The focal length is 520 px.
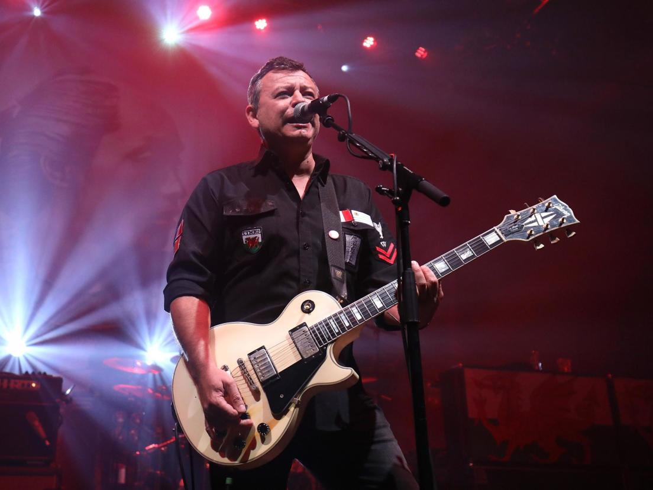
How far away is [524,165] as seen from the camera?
746cm

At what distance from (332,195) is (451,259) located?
0.69 meters

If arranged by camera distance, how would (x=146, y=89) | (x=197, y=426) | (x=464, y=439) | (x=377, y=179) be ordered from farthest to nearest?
(x=377, y=179) → (x=146, y=89) → (x=464, y=439) → (x=197, y=426)

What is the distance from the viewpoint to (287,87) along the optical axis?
2.83 metres

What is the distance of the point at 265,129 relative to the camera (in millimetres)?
2845

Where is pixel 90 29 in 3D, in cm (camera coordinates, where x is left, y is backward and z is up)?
(302, -661, 274)

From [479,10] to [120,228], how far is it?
5718 mm

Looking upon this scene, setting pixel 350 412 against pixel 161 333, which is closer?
pixel 350 412

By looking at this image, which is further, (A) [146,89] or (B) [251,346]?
(A) [146,89]

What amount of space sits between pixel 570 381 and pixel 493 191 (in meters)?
3.21

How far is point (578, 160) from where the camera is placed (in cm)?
716

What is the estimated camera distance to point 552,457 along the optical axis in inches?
209

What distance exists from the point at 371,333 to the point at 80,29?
6059mm

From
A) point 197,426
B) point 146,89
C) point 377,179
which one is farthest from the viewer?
point 377,179

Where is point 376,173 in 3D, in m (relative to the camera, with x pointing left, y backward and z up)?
(-0.78, -8.22, 1.11)

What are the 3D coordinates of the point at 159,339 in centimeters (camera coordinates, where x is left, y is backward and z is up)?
(298, -929, -169)

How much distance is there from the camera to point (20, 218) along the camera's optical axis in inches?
266

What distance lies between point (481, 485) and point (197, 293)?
13.1ft

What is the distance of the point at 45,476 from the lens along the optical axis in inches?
194

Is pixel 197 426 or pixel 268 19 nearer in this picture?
pixel 197 426

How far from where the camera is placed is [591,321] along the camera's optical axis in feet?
25.2

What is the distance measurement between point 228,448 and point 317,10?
22.3ft

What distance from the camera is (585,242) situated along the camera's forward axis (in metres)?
7.65
